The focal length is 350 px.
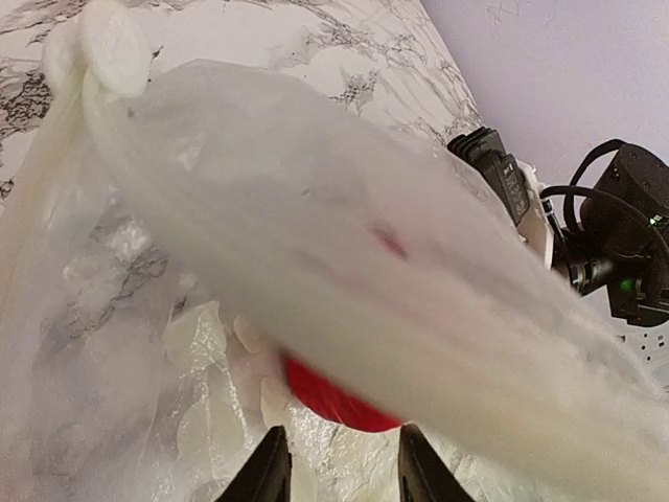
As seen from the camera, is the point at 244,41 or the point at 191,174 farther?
the point at 244,41

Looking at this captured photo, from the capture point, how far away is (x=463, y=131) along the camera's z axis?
0.470 metres

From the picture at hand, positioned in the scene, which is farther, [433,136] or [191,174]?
[433,136]

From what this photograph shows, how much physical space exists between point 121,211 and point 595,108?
0.713 m

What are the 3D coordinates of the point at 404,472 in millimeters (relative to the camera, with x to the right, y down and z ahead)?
(17, 58, 83)

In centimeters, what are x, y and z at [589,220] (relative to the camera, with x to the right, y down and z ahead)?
(17.1, -2.6, 20.1)

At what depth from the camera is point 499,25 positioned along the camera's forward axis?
54.1cm

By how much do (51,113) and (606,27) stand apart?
2.534 feet

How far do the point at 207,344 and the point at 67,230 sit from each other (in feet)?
0.246

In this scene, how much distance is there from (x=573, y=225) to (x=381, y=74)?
0.763ft

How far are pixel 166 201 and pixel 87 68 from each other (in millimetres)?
80

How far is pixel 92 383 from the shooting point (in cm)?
10.1

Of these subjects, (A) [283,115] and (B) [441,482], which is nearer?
(B) [441,482]

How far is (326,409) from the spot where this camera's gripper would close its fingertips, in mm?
59

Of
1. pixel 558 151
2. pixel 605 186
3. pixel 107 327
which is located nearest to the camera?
pixel 107 327

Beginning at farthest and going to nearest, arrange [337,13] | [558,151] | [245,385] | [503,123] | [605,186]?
1. [503,123]
2. [558,151]
3. [337,13]
4. [605,186]
5. [245,385]

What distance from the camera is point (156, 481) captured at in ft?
0.345

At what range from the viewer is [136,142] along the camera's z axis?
134mm

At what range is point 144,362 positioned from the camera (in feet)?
0.388

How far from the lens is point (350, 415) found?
0.141 meters

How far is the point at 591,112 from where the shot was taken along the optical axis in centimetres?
49.9

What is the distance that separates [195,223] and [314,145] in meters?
0.100

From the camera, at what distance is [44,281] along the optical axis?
0.097 metres

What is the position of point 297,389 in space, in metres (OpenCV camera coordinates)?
(-0.021, 0.062, 0.159)

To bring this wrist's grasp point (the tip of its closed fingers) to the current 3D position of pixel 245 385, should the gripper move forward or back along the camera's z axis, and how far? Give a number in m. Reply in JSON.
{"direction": "forward", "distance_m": 0.054}

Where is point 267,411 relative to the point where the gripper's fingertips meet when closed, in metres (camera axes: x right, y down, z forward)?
(-0.035, 0.018, 0.058)

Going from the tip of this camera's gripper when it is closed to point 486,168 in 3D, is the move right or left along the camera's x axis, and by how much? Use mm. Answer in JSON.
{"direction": "right", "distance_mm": 68}
